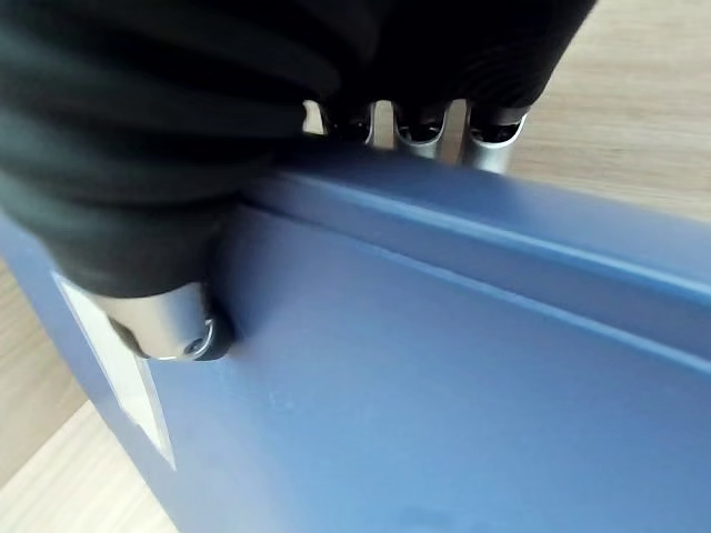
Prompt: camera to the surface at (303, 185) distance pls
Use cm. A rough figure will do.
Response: 6 cm

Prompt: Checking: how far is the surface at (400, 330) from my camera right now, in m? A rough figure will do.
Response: 0.07 m

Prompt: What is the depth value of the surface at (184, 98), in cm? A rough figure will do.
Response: 5 cm

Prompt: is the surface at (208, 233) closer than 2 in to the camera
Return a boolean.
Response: False

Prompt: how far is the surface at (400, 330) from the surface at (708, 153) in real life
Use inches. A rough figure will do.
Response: 6 in

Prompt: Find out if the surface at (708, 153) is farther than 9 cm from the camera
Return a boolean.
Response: True

